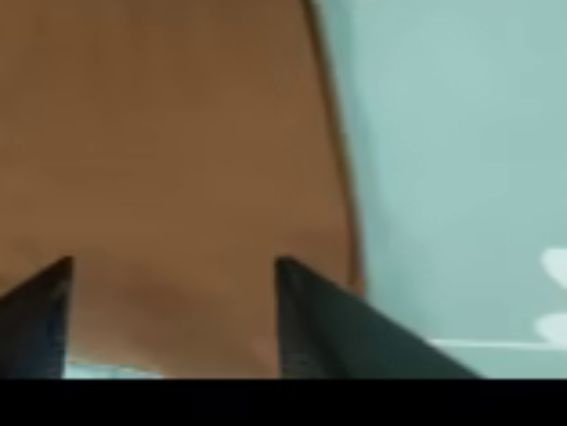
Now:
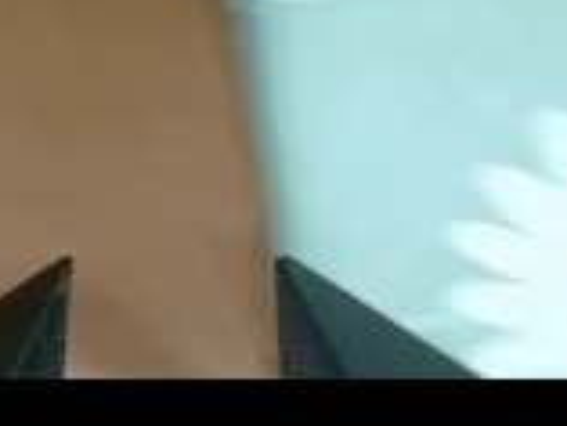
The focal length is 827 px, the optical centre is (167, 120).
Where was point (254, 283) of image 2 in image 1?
hidden
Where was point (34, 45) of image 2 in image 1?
[86, 24]
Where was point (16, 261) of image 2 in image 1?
[50, 243]
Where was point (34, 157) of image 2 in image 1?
[77, 139]
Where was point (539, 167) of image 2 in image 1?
out of view
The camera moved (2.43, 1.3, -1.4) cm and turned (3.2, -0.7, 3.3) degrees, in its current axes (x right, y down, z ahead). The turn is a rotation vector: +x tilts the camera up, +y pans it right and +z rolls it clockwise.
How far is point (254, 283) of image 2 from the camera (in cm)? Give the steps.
Match in image 1: hidden, so can't triangulate
Depth: about 29.9 cm
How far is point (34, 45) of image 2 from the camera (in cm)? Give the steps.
Match in image 1: (86, 24)
Lens distortion: small
Without the rotation = (86, 24) rotated by (-3.2, 0.7, -3.3) degrees = (93, 75)
Parallax in x = 93 - 34 = 59 px
Pixels from centre = 93 - 167 = -74 px
Depth = (focal length * move right - pixels from centre * move ahead) / parallax = (827 * 2.43 - (-74) * (-1.4)) / 59 = (2009.61 - 103.6) / 59 = 1906.01 / 59 = 32.3 cm
